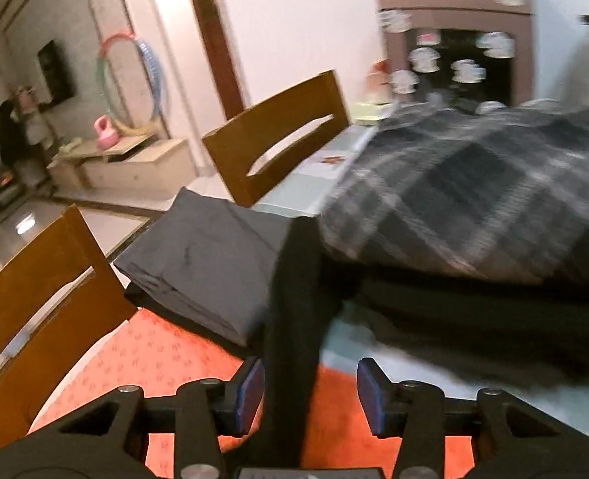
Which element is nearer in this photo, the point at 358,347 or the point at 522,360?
the point at 522,360

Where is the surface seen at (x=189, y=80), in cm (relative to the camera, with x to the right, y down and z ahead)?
(-81.2, -123.8, 261.5)

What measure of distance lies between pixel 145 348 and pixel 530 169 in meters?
0.423

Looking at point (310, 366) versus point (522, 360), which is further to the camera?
point (310, 366)

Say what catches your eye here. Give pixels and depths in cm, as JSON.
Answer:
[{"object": "plaid garment", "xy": [495, 201], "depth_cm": 20.0}]

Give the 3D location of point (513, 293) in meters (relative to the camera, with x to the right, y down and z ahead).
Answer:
(0.143, 0.033, 0.211)

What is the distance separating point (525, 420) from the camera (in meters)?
0.066

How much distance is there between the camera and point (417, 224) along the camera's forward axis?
0.741ft

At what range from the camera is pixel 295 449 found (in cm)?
25.6

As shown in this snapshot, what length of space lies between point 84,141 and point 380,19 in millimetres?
3843

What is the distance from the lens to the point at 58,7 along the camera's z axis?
102.27 inches

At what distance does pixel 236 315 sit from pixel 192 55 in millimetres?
2800

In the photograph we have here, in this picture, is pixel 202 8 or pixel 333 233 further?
pixel 202 8

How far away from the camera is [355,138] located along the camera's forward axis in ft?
2.524

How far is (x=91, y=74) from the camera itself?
9.668 feet

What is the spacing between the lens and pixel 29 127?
3.493 m

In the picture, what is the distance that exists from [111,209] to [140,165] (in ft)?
1.887

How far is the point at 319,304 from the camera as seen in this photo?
0.365m
